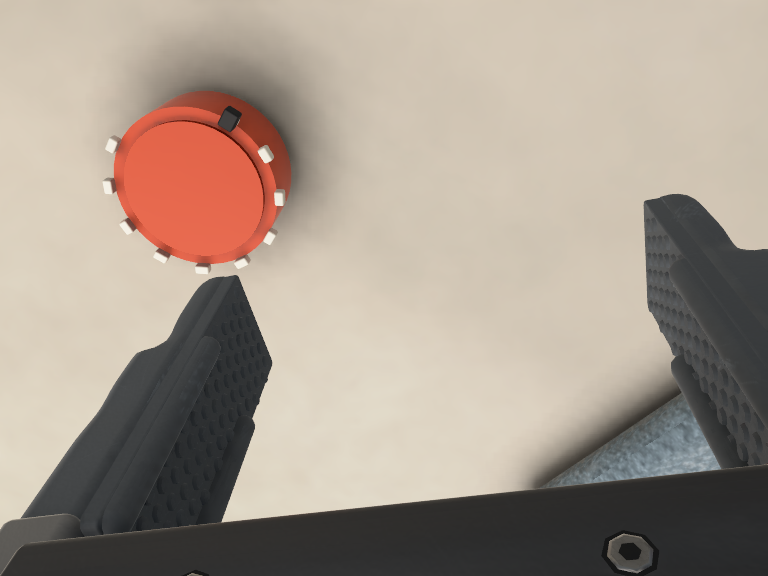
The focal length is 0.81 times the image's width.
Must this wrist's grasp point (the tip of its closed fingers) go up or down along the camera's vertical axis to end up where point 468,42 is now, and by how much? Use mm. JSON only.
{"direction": "up", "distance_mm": 134}

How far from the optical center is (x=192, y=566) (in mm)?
67

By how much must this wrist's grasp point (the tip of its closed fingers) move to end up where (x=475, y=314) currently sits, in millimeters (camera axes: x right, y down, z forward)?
(48, 18, 273)

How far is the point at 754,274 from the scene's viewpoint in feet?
0.338

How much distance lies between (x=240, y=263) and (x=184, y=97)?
96 millimetres

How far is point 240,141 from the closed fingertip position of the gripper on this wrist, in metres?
0.216

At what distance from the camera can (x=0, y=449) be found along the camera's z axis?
531mm

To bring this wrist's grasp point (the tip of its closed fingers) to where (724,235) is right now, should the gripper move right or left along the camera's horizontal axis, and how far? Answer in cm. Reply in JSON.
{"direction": "right", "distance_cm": 5.0}

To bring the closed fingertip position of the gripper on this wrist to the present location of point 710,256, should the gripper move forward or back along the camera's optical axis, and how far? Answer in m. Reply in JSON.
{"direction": "back", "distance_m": 0.042}

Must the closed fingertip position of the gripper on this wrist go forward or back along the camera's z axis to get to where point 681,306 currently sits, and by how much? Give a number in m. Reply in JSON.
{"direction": "back", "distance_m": 0.033}

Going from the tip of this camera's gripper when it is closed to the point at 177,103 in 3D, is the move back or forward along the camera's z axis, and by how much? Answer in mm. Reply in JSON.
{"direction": "forward", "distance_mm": 181}

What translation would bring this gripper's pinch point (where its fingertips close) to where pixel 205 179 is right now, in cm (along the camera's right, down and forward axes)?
(-11.1, -5.9, 19.0)

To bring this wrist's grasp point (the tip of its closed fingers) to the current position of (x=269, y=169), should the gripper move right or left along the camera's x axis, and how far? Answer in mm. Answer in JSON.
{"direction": "left", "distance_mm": 75}

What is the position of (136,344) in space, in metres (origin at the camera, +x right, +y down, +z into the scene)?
(-0.182, 0.042, 0.463)

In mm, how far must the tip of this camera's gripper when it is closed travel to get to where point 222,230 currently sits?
232

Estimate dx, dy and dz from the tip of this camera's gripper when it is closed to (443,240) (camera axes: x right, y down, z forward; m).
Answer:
(0.024, -0.031, 0.248)

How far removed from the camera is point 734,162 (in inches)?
14.24

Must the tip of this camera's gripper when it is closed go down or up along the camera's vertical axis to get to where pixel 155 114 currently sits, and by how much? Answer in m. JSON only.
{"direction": "up", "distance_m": 0.091}

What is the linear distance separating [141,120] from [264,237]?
0.089 m

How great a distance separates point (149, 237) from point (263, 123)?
94 millimetres
